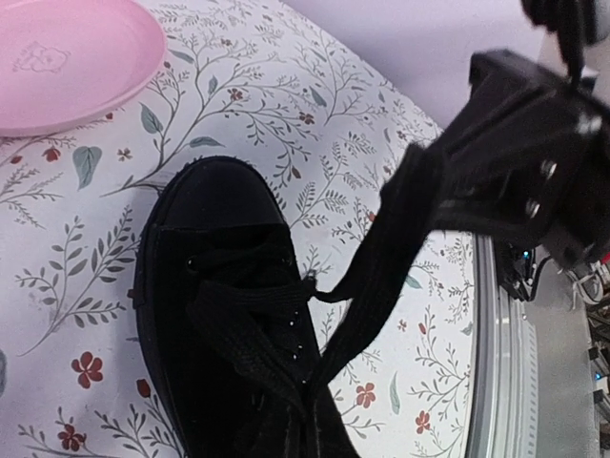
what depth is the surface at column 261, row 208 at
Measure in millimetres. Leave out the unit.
170
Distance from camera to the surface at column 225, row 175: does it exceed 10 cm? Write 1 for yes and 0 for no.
1
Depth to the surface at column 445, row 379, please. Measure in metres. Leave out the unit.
0.239
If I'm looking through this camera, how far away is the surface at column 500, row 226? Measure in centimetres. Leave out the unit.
11.7
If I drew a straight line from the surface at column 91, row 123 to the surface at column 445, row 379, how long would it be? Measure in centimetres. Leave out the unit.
33.8
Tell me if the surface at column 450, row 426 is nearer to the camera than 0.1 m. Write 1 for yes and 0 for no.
0
